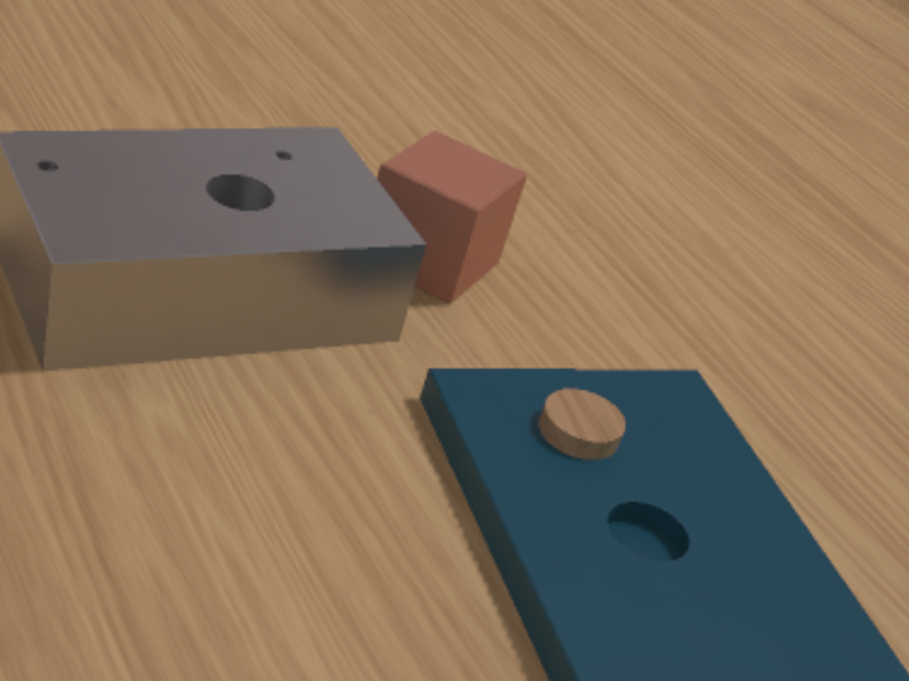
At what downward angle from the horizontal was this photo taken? approximately 33°
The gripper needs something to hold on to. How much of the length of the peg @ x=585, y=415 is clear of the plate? approximately 6 mm
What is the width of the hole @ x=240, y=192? approximately 19 mm
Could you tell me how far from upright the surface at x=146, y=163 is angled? approximately 90°
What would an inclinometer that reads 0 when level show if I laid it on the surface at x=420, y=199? approximately 89°
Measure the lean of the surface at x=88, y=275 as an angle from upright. approximately 1°
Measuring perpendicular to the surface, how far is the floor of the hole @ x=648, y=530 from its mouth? approximately 7 mm
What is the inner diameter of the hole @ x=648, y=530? approximately 21 mm
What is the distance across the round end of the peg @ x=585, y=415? approximately 22 mm
